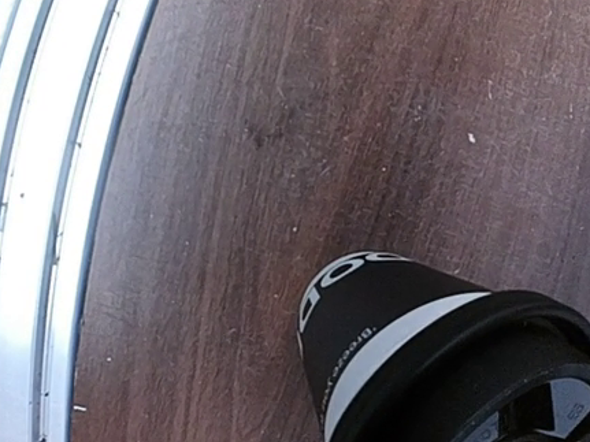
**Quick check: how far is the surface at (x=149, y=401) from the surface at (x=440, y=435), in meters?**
approx. 0.159 m

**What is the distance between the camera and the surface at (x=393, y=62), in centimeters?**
approx. 19.6 cm

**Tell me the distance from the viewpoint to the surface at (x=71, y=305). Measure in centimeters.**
approx. 18.7 cm

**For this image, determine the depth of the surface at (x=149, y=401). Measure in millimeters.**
approx. 201 mm

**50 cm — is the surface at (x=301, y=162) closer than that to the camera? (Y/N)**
Y

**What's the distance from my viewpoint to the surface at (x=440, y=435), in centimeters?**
approx. 8.3 cm

